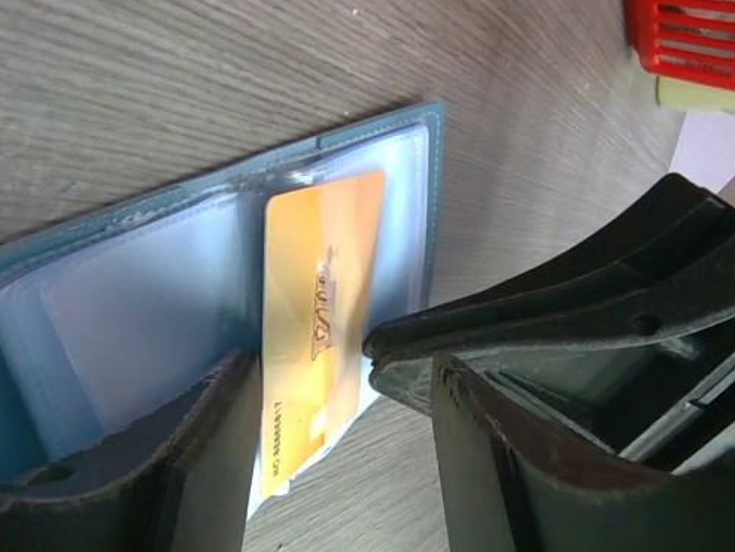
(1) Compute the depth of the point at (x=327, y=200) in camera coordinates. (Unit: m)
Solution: Approximately 0.15 m.
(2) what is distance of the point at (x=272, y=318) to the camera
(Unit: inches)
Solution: It's about 6 in away.
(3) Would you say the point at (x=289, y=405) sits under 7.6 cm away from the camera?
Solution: no
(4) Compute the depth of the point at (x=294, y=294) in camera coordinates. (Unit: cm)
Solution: Roughly 15 cm.
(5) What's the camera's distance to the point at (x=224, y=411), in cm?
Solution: It's roughly 11 cm from the lens.
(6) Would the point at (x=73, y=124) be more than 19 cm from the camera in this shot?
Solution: no
